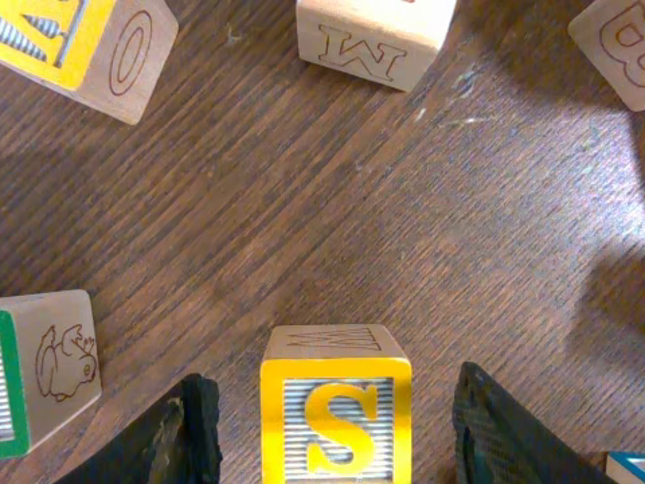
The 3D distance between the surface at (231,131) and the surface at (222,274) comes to 0.039 metres.
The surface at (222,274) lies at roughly 0.120 metres from the camera.
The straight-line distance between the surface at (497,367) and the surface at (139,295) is 0.102 metres.
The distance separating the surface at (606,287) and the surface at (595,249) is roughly 0.011 metres.
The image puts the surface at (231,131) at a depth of 0.119 metres.
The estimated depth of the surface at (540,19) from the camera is 0.118 metres.
